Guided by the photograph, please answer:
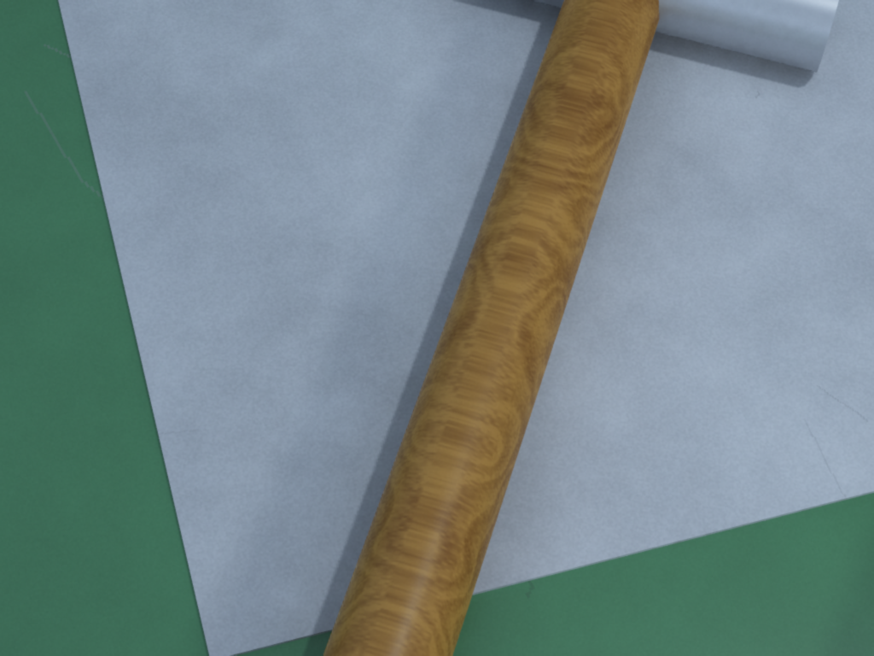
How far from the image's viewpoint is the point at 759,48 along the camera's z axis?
1.465 feet

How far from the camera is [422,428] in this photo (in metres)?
0.370

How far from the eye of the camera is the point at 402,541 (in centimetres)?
35.4

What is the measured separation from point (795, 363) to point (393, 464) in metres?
0.099

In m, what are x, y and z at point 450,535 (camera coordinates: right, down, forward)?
(0.003, 0.042, 0.356)

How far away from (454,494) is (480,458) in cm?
1.1

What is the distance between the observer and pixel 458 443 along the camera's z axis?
14.40 inches

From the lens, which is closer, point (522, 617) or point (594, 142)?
point (522, 617)

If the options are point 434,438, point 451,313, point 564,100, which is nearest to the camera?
point 434,438

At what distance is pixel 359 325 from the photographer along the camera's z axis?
0.411m

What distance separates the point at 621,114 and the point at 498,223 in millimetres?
49

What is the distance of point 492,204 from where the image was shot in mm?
407

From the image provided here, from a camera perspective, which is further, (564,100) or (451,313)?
(564,100)

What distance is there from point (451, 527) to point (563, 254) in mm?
75

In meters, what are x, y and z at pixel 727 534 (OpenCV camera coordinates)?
(0.064, 0.046, 0.386)

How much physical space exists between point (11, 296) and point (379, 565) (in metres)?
0.122

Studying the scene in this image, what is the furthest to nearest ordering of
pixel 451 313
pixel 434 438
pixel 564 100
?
pixel 564 100
pixel 451 313
pixel 434 438

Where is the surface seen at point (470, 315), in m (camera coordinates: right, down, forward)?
(0.007, -0.003, 0.385)

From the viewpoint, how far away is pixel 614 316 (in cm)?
41.4

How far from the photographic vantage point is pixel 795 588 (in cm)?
37.9

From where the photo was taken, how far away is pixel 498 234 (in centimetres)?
39.7

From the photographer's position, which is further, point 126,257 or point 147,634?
point 126,257

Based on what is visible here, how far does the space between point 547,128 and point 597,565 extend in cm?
10.5
